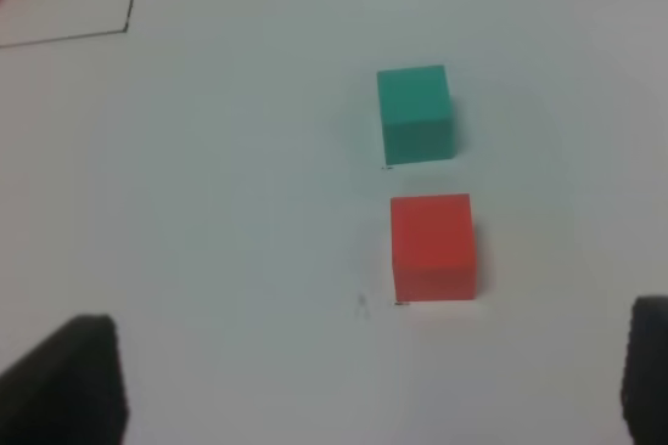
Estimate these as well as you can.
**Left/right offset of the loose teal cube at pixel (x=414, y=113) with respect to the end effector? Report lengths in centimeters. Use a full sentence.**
The lateral shift required before the jaws line up with the loose teal cube at pixel (x=414, y=113) is 3.7 centimeters right.

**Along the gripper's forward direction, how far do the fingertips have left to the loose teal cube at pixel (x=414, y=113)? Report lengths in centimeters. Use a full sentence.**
The forward distance from the fingertips along the gripper's pointing direction to the loose teal cube at pixel (x=414, y=113) is 27.4 centimeters.

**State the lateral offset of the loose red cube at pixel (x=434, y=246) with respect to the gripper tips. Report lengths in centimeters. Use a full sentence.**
Measured sideways from the fingers, the position of the loose red cube at pixel (x=434, y=246) is 4.1 centimeters right.

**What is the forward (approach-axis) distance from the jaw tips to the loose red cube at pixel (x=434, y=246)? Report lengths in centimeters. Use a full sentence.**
In the pointing direction, the distance still to close between the jaws and the loose red cube at pixel (x=434, y=246) is 20.2 centimeters.

